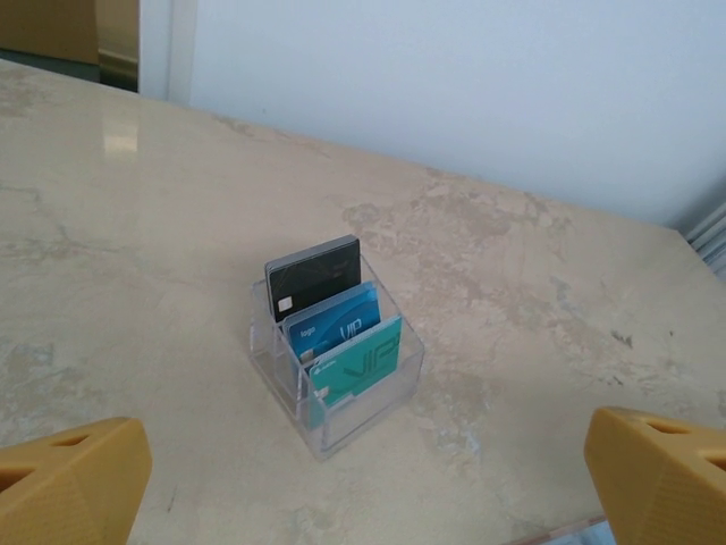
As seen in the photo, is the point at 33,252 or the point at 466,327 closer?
the point at 33,252

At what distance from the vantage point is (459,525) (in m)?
0.310

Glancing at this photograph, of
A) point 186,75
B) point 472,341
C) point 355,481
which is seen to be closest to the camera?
point 355,481

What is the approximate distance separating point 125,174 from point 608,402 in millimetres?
532

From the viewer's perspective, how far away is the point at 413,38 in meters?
0.569

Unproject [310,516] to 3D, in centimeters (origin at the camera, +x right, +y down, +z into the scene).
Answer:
(-3.1, 15.8, 28.2)

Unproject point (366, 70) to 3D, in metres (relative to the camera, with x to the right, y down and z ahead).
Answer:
(0.012, -0.269, 0.596)

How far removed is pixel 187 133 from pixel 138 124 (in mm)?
51

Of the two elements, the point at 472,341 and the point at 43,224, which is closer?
the point at 43,224

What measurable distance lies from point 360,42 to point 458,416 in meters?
0.468

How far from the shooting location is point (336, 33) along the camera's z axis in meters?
0.559

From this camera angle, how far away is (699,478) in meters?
0.064

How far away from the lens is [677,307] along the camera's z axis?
618 millimetres

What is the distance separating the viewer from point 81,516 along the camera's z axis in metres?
0.074

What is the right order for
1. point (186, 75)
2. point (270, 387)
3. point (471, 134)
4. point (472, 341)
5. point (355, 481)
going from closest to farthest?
point (355, 481)
point (270, 387)
point (472, 341)
point (186, 75)
point (471, 134)

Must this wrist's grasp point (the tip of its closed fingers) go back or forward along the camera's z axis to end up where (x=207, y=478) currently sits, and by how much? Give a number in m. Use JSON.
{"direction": "forward", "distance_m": 0.182}

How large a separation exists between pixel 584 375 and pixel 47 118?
2.001ft

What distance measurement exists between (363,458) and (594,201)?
70.3 centimetres

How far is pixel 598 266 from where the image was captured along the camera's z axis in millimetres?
618

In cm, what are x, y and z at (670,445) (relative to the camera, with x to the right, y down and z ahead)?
(5.1, 2.9, 7.2)

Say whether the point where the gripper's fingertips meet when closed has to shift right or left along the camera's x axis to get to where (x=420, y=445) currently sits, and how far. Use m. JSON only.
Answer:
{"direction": "right", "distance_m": 0.047}

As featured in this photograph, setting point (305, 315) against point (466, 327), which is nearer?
point (305, 315)

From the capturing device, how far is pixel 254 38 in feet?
1.828

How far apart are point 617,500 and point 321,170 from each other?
497 mm

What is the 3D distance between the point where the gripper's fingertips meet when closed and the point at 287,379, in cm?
22.3

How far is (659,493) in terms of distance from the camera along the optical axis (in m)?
0.072

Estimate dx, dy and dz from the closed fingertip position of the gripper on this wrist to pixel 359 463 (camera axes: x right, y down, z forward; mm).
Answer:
(0, 105, 222)
